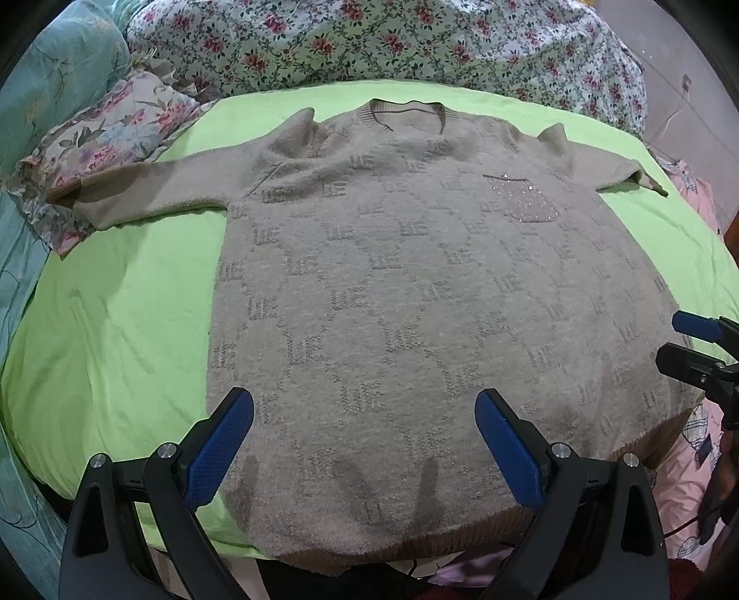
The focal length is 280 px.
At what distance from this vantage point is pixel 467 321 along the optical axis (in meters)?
0.189

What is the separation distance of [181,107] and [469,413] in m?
0.669

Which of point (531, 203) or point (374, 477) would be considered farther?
point (531, 203)

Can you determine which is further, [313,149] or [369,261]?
[313,149]

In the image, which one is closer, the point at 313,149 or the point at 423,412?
the point at 423,412

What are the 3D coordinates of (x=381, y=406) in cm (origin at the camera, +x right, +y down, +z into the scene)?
(1.0, 5.6, 15.9)

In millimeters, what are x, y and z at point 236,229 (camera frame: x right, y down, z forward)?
(-123, -78, 247)

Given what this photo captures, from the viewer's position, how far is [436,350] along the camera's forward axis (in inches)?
7.00

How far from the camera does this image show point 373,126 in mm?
346

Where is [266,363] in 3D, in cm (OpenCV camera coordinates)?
(-6.3, 3.4, 17.4)

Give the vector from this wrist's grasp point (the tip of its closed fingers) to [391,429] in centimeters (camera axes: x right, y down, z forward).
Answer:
(1.5, 3.3, 2.1)

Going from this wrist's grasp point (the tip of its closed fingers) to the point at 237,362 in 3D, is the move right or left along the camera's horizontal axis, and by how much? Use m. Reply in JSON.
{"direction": "left", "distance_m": 0.084}

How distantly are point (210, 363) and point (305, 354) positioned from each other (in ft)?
0.223

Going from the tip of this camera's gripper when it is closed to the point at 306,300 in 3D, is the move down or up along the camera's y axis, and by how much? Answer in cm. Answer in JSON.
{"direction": "up", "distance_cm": 4.2}

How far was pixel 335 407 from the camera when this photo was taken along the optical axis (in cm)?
15.9

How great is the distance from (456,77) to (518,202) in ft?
1.421

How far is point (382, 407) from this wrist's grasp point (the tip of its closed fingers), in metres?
0.037

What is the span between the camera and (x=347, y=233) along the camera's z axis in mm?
236

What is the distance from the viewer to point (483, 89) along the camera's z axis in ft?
1.531

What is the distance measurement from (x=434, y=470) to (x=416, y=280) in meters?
0.132

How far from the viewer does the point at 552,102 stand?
1.510ft

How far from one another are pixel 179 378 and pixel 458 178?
1.072ft

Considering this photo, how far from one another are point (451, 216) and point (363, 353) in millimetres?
157

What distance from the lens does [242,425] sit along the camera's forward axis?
0.098 m

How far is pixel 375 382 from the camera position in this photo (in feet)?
0.548

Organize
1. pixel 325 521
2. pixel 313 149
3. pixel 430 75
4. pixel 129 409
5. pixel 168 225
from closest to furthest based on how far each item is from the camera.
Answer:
pixel 325 521
pixel 129 409
pixel 168 225
pixel 313 149
pixel 430 75

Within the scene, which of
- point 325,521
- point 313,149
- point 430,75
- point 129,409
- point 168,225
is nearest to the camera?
point 325,521
